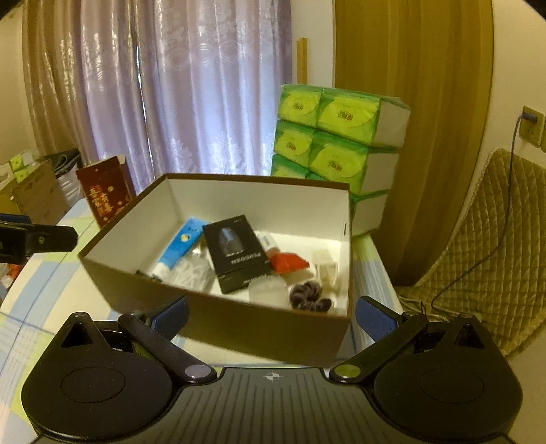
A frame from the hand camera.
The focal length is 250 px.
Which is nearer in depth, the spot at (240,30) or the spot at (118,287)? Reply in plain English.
The spot at (118,287) is nearer the lens.

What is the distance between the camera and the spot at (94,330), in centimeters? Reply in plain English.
6.5 centimetres, roughly.

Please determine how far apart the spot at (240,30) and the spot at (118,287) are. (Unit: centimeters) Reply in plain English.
Estimated: 133.1 centimetres.

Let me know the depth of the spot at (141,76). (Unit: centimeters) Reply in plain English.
Roughly 107.0 centimetres from the viewpoint.

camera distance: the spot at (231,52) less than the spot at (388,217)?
Nope.

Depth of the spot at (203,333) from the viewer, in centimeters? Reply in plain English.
28.5 centimetres or so.

